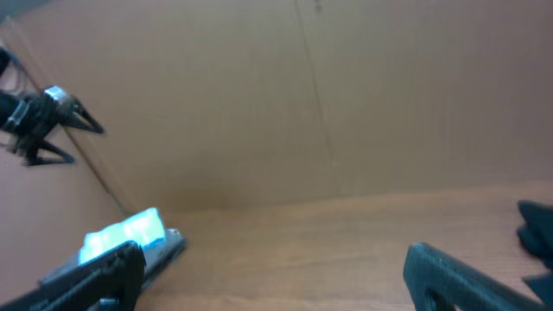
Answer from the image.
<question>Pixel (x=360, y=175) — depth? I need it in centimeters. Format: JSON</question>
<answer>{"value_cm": 82.1}</answer>
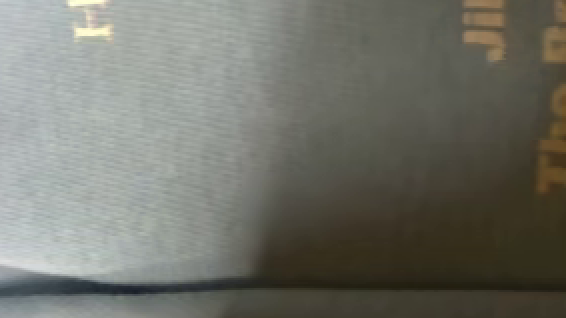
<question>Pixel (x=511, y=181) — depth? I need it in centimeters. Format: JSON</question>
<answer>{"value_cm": 7.4}</answer>
